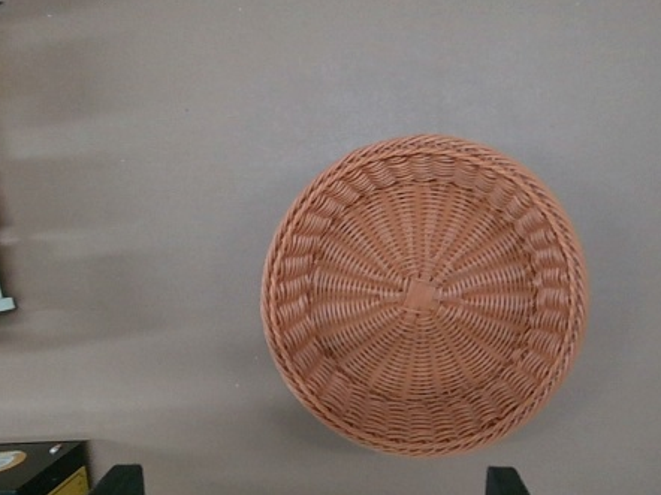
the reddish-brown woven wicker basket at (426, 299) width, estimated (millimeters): 289
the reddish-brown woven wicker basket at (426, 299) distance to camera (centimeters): 56.5
